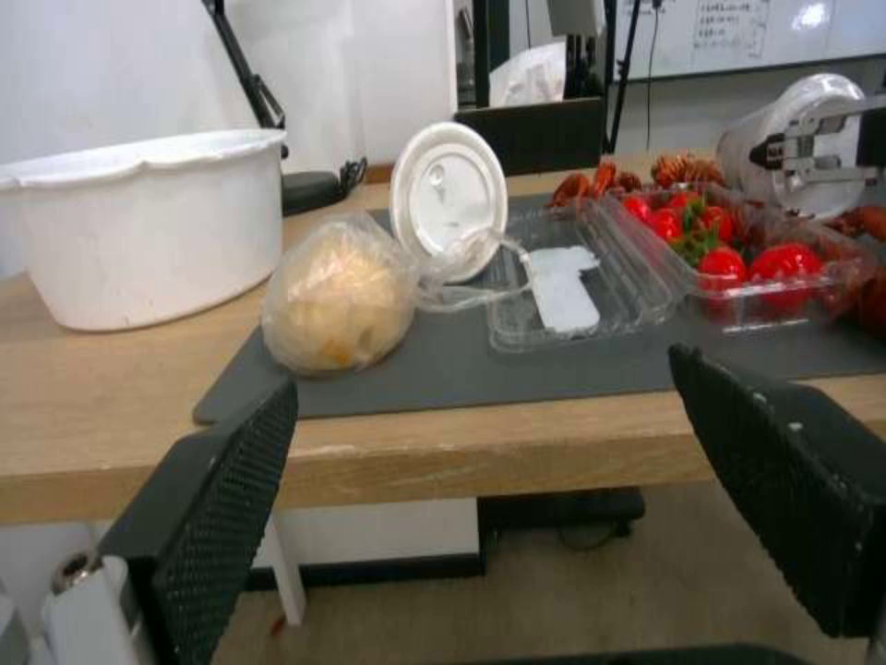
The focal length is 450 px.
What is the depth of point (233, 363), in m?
0.288
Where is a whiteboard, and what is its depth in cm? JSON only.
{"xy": [706, 35], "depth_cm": 227.8}
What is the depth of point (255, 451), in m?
0.094
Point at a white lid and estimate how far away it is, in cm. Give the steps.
Pixel: (448, 181)
Edges: (390, 208), (500, 166)
Span in pixels = √((500 − 390)² + (208 − 166)²) = 118 px
True span ≈ 8.6 cm
Depth = focal length × true span ÷ span in pixels = 450 × 8.6 ÷ 118 = 32.8 cm
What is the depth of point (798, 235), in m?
0.287
